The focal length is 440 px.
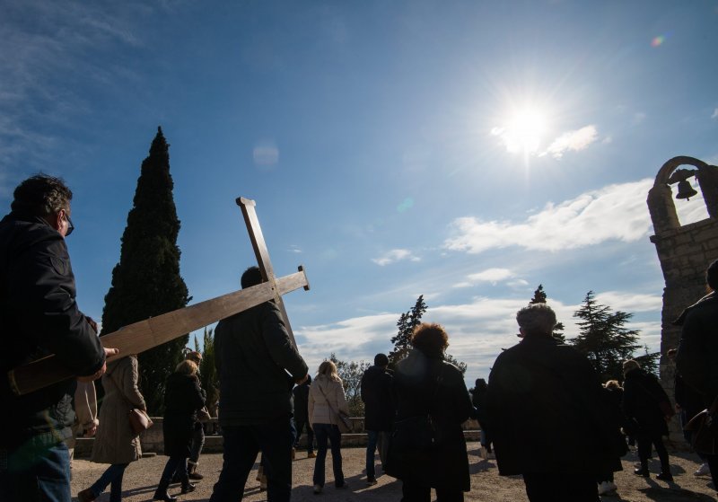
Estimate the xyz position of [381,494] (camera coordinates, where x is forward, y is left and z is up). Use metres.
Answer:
(5.46, -0.29, -3.03)

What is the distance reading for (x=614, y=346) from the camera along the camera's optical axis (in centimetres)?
2153

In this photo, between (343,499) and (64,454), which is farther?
(343,499)

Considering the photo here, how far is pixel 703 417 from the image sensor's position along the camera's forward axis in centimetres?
296

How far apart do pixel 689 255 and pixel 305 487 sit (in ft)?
30.5

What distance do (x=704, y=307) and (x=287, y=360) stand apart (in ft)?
9.27

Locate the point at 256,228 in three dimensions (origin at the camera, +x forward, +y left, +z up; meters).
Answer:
(3.89, 0.91, 0.20)

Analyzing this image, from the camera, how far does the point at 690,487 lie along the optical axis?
5684 mm

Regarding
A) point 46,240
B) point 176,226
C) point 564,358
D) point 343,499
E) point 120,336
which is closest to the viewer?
point 46,240

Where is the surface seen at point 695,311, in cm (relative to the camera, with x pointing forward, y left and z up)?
(299, -229, -41)

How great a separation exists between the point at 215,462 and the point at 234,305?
6.48 meters

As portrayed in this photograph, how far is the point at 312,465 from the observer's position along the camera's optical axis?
25.5 ft

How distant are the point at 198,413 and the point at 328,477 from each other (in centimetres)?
225

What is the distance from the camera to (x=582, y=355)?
9.42 feet

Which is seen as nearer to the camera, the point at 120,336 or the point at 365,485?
the point at 120,336

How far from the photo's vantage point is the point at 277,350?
3.03 metres

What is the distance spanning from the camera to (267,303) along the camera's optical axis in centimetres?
328

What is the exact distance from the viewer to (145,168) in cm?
1655

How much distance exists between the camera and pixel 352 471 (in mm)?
7199

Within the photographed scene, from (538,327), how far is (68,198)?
289 centimetres

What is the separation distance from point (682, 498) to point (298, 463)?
18.9 feet

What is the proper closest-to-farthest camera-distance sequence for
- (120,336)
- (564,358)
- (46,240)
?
(46,240), (120,336), (564,358)

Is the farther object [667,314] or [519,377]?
[667,314]
